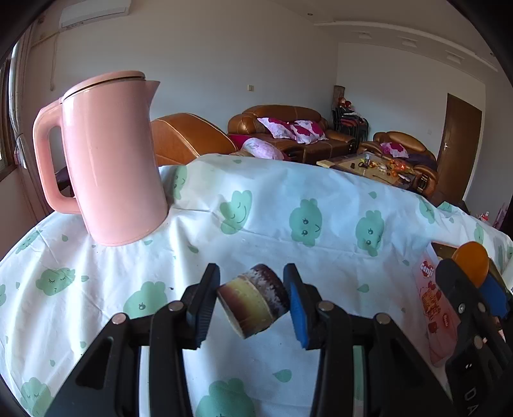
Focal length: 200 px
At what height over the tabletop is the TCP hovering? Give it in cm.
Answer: 5.4
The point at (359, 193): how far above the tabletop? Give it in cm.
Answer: 5.2
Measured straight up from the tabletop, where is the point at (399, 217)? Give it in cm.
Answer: 3.9
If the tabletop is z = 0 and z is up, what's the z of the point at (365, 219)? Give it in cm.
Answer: 2.8
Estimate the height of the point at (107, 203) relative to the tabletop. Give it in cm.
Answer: 5.7
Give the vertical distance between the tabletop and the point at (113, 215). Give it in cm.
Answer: 4.0
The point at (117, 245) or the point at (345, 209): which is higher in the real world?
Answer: point at (345, 209)
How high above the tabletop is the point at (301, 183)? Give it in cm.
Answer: 4.9
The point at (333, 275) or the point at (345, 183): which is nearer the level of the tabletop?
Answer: point at (333, 275)
